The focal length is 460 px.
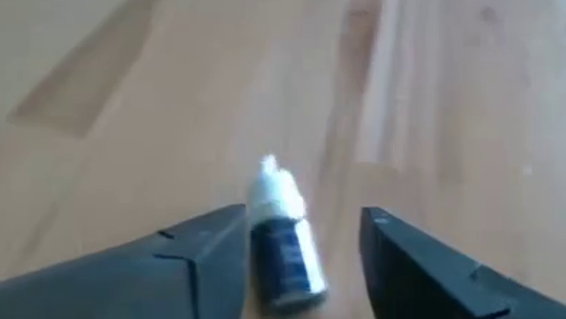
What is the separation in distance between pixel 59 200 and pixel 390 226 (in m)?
0.11

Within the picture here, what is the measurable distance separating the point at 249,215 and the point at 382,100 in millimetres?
77

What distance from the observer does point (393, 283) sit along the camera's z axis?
0.281 ft

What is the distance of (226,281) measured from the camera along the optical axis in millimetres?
80

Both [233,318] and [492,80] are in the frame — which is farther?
[492,80]

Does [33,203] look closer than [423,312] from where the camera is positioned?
No

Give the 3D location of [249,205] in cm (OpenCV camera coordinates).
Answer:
(-1.0, 1.4, 14.3)

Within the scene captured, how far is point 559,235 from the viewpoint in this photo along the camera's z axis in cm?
15.4

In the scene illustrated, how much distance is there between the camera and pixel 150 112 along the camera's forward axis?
171 mm

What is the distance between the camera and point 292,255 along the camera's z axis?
0.13 metres

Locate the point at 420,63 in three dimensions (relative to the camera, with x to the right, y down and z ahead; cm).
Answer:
(5.8, -4.1, 19.7)

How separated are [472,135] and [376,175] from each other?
0.04 m

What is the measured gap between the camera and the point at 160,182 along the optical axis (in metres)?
0.15

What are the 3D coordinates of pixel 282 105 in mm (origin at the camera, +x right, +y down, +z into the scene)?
(0, -21, 178)

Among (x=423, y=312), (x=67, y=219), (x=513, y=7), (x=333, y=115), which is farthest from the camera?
(x=513, y=7)

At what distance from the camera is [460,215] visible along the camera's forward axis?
155mm

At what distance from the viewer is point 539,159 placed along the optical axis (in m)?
0.17

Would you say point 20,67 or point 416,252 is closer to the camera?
point 416,252

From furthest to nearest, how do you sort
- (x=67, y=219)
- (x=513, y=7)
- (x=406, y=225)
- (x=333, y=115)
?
(x=513, y=7)
(x=333, y=115)
(x=67, y=219)
(x=406, y=225)

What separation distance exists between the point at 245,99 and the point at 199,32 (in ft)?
0.14

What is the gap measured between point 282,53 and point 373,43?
1.62 inches

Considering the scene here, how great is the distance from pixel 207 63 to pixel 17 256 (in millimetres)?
99

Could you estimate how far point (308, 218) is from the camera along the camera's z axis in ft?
0.49
